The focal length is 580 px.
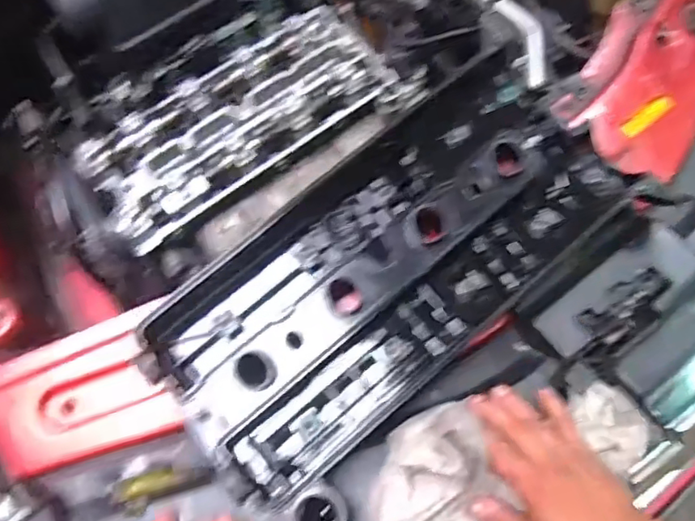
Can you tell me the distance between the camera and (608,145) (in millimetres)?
556

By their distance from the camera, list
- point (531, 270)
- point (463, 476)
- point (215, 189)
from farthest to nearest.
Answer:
point (215, 189) → point (531, 270) → point (463, 476)

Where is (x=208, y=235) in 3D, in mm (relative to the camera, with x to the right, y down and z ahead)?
(-198, -36, 857)

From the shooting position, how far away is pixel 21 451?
1.729 feet

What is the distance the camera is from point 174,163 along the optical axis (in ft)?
2.833

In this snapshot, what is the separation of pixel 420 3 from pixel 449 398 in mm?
577

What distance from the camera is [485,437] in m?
0.470

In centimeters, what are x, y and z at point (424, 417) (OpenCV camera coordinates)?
(6.8, 13.9, 51.0)

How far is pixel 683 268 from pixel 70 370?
57.4cm

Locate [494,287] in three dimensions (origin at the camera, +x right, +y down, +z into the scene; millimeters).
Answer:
(135, 25, 525)

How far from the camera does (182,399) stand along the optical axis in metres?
0.507

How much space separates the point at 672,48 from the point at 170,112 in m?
0.668

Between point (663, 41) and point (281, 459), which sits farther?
point (663, 41)

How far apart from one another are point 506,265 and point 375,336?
0.138 m

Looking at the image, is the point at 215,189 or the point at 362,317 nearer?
the point at 362,317

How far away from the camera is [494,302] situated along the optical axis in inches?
20.51

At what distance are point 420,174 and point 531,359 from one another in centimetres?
20.9

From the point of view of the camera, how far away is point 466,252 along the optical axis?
0.529 m

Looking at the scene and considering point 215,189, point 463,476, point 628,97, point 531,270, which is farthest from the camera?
point 215,189

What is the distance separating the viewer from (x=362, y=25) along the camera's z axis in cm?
94.1

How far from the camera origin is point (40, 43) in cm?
85.7

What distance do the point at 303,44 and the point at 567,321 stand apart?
628 mm
